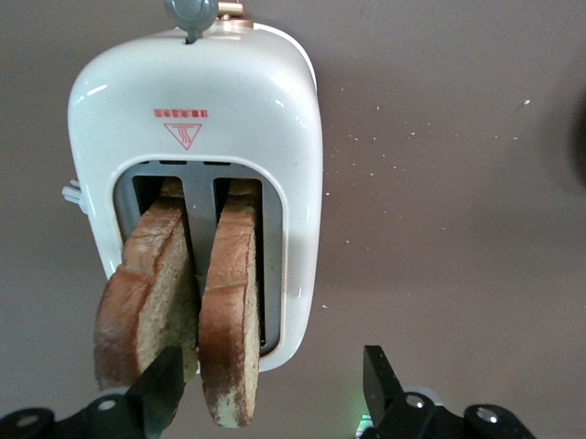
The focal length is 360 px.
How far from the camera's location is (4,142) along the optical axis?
328mm

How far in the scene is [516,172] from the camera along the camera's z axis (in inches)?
13.92

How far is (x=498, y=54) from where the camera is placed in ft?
0.972

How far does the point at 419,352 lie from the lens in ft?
1.629

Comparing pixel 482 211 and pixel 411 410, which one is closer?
pixel 411 410

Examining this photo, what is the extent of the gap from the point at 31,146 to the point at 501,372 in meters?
0.657

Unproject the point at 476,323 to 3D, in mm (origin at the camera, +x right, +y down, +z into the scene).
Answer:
(240, 133, 468)

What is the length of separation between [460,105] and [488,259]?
19.1 centimetres

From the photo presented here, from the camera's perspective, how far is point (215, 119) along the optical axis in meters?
0.159

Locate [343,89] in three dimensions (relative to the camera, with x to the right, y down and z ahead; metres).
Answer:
(0.042, -0.117, 0.309)

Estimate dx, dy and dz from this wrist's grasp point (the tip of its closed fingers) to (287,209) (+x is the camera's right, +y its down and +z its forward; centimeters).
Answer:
(0.6, -6.9, 1.9)

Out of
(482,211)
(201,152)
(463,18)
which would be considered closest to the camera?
(201,152)

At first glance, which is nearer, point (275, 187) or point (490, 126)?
point (275, 187)

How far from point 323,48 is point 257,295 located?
0.682ft

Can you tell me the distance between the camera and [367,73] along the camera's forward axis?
302mm

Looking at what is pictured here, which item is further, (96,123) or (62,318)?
(62,318)

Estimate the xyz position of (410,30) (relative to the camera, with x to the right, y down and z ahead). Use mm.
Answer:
(93, -157, 286)

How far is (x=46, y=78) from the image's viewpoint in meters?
0.300

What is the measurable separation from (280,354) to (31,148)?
0.988 ft

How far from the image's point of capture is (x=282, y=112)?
159 mm

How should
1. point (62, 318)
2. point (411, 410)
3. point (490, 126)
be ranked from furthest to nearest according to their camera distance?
point (62, 318), point (490, 126), point (411, 410)

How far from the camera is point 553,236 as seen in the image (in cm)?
39.6

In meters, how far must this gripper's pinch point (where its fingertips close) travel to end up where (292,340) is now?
0.077

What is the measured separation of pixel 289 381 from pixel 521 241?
364mm

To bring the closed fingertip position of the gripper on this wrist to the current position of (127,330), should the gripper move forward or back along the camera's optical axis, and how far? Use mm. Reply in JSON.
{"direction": "back", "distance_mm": 21}

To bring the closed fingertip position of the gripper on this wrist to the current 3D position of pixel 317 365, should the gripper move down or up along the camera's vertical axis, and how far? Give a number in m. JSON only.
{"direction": "down", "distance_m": 0.141}

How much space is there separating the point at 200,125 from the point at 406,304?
0.370m
